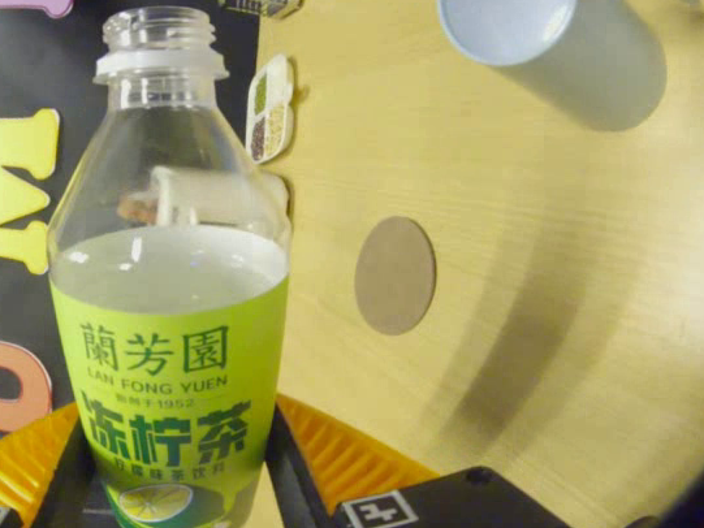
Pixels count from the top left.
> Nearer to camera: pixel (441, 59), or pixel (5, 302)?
Pixel (441, 59).
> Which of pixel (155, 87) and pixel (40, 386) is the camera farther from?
Pixel (40, 386).
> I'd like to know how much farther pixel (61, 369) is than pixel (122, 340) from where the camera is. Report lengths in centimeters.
59.2 cm.
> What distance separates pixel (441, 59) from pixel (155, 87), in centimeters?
30.9 cm.
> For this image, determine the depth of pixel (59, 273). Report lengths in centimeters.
7.8 cm.
